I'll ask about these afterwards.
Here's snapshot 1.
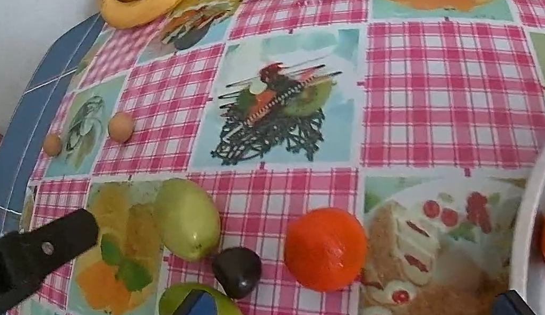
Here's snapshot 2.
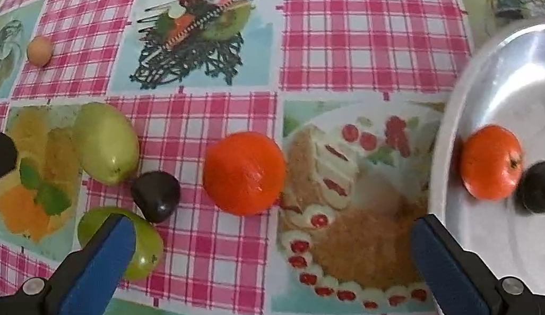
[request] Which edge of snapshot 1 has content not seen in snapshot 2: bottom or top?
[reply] top
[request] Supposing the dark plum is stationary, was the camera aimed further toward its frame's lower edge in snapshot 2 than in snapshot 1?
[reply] yes
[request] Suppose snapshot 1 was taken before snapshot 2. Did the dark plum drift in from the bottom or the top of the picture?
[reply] the bottom
